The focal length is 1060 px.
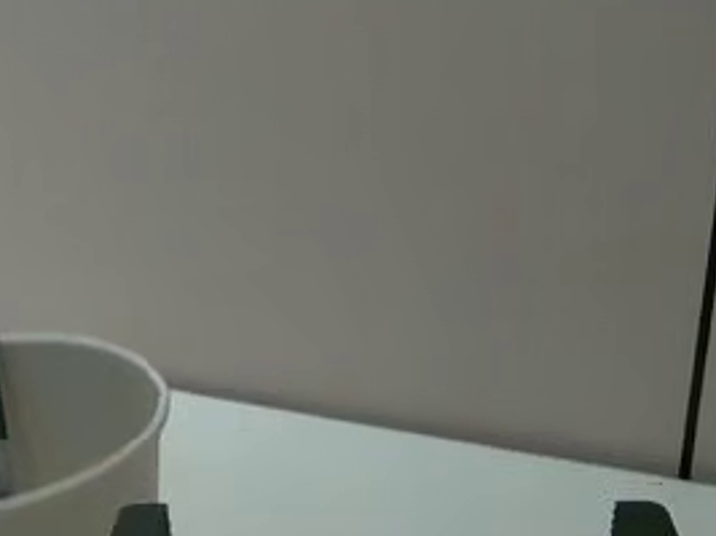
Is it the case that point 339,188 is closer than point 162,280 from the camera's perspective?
Yes

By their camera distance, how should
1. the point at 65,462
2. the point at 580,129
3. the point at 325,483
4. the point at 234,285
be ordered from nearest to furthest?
the point at 65,462 → the point at 580,129 → the point at 325,483 → the point at 234,285

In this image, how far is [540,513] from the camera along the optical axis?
1.358ft

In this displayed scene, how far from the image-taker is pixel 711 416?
42.6 centimetres

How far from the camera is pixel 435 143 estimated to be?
1.388ft

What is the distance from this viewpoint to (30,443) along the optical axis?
0.29m

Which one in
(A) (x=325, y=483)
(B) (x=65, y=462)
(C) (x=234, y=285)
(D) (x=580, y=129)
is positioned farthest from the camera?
(C) (x=234, y=285)

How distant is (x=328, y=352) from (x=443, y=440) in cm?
6.5

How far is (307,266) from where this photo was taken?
1.518 feet

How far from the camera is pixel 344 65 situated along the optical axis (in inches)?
16.69

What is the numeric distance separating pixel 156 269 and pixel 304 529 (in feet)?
0.50

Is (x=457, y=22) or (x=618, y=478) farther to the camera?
(x=618, y=478)

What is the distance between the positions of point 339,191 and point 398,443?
0.375 feet

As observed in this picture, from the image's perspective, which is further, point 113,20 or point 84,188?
point 84,188

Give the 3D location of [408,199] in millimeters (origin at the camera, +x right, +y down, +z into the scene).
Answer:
(21, -28, 435)

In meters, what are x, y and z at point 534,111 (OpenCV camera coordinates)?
(0.067, -0.059, 0.405)

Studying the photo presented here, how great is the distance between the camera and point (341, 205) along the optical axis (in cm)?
44.6

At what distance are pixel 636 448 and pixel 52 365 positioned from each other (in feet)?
0.85

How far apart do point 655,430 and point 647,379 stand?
0.078 feet

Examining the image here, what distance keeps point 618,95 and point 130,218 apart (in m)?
0.22

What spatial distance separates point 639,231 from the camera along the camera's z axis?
0.41 m

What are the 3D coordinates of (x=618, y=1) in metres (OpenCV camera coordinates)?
(0.092, -0.095, 0.381)

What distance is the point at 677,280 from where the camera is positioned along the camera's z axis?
0.41 m
